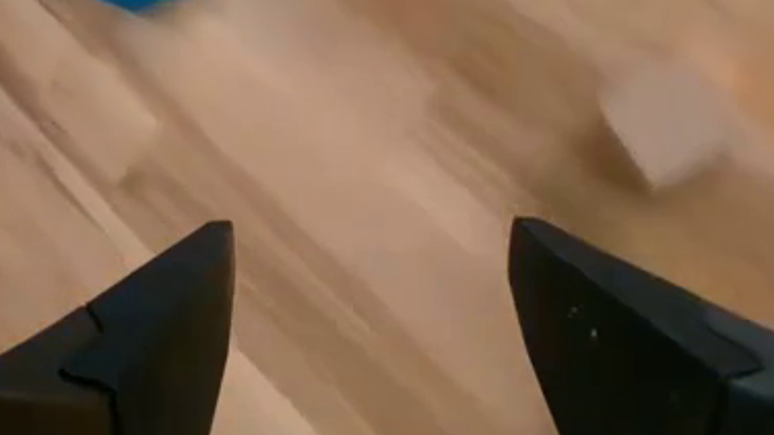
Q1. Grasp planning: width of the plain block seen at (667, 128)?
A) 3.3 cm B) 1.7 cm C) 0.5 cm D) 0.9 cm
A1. A

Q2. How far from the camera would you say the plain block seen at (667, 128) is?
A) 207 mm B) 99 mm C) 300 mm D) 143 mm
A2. A

